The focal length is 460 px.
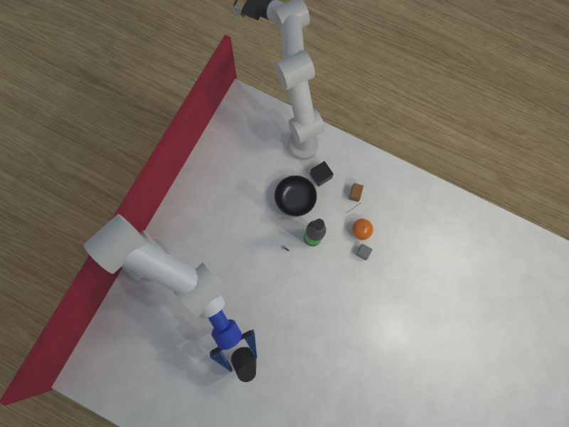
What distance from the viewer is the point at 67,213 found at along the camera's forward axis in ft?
7.08

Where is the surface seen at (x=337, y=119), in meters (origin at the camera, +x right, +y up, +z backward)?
(0.263, 0.467, -2.291)

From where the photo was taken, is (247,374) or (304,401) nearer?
(247,374)

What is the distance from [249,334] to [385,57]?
167.8cm

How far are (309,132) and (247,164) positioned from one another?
0.918 ft

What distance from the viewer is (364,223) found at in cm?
147.7

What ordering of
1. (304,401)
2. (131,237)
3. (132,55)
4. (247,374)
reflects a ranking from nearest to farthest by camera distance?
(131,237) < (247,374) < (304,401) < (132,55)

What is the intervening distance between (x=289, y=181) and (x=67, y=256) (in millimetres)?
1200

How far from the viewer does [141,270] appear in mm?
1160

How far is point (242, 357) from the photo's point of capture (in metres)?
1.33

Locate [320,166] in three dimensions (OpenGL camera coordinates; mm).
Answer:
(119, 154, -1525)

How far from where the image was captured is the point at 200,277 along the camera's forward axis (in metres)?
1.23

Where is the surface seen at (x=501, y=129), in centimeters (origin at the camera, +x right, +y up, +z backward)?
(108.2, 42.0, -230.0)

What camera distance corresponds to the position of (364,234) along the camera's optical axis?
4.835ft

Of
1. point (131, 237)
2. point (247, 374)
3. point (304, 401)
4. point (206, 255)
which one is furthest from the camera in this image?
point (206, 255)

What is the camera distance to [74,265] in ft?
6.91

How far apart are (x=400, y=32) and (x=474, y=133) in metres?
0.65

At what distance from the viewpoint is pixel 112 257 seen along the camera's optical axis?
1.11 metres

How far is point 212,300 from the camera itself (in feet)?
4.09

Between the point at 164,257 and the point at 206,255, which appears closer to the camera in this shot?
the point at 164,257

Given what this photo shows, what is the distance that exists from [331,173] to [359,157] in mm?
139

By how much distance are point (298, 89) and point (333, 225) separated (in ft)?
1.57

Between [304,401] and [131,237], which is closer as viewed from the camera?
[131,237]
